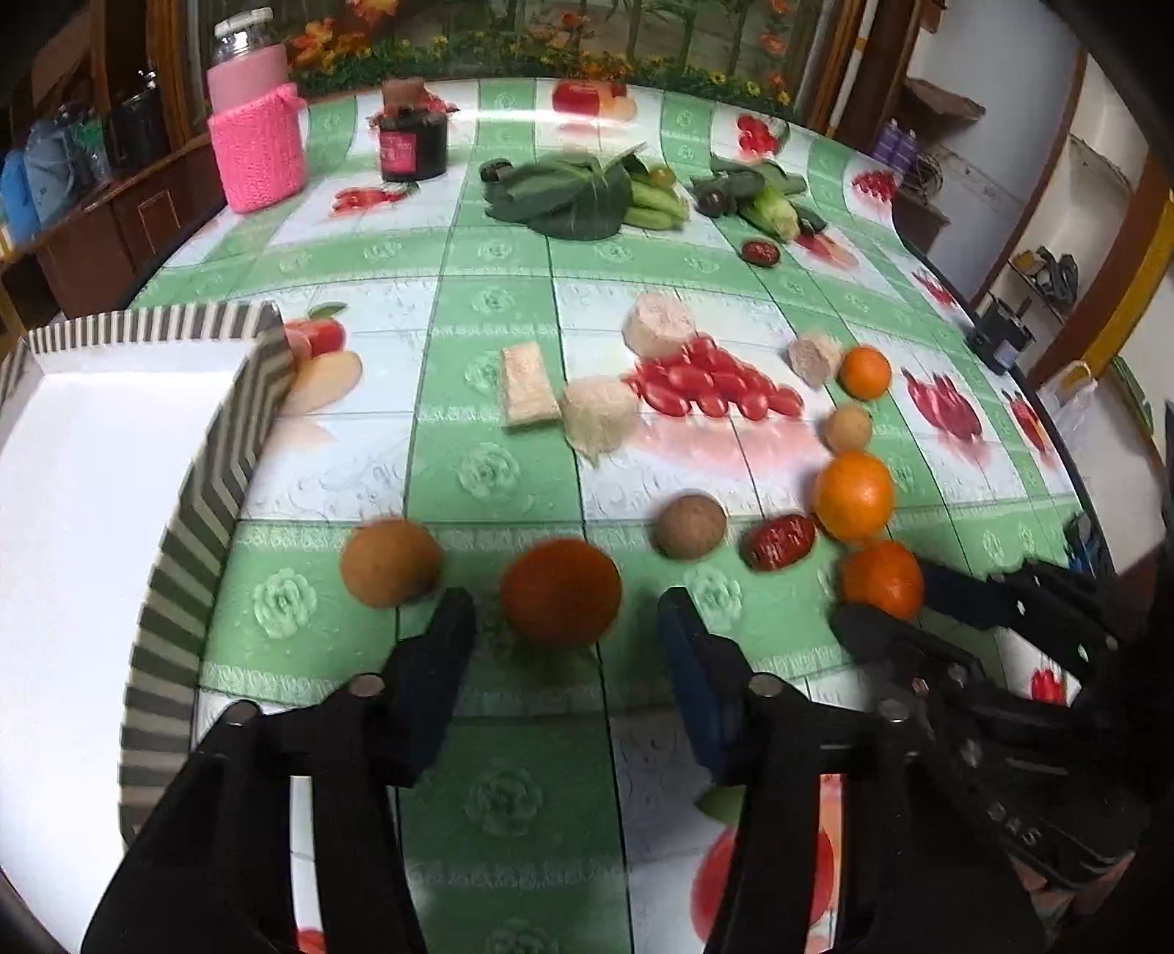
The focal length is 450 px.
- From the camera's viewpoint, on which side of the dark jar is the brown round fruit at <690, 528> not located: right or left?
- Left.
- Sweeping your gaze from the left side of the picture, which of the dark jar or the brown round fruit at <690, 528> would you notice later?
- The brown round fruit.
